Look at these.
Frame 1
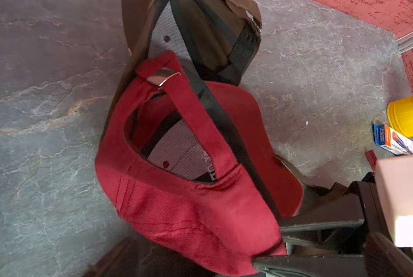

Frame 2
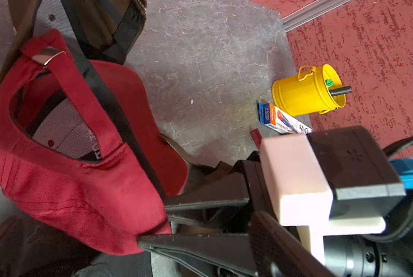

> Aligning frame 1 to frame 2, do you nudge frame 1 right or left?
left
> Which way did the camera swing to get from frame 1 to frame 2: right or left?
right
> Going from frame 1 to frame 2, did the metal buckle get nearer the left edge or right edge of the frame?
left edge
